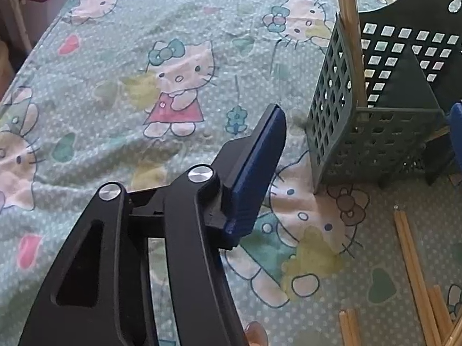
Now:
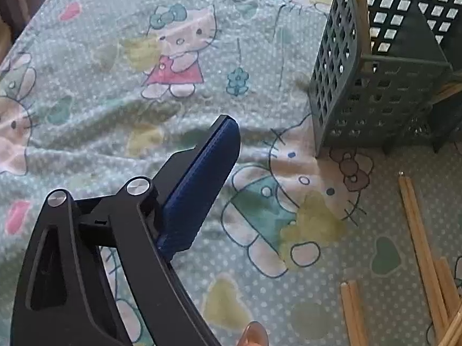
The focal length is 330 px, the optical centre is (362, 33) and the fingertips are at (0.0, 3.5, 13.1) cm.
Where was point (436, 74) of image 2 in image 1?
[429, 120]
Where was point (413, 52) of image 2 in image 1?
[407, 94]
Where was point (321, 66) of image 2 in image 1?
[317, 107]
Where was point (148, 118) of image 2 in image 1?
[151, 157]
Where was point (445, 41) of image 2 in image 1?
[438, 79]
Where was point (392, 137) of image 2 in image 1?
[387, 174]
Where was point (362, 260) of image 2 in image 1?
[359, 290]
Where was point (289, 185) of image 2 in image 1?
[289, 221]
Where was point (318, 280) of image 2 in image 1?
[318, 309]
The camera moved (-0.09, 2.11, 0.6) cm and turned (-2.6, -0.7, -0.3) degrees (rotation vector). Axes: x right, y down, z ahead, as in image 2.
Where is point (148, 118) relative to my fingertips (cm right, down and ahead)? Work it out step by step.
Same point in image 1: (151, 157)
Lens distortion: too large to triangulate
Depth ≈ 19.9 cm
Right of the camera ≈ -15.8 cm
Down from the camera ≈ 6.3 cm
Offset = (right, down, depth) - fingertips = (-15.8, 6.3, 19.9) - (0.0, 3.5, 13.1) = (-15.8, 2.8, 6.8) cm
Between the fingers? no
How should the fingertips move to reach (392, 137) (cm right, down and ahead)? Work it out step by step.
Same point in image 1: (387, 174)
Lens distortion: too large to triangulate
Depth ≈ 24.9 cm
Right of the camera ≈ 2.3 cm
Down from the camera ≈ 8.2 cm
Offset = (right, down, depth) - fingertips = (2.3, 8.2, 24.9) - (0.0, 3.5, 13.1) = (2.3, 4.7, 11.8) cm
Between the fingers? no
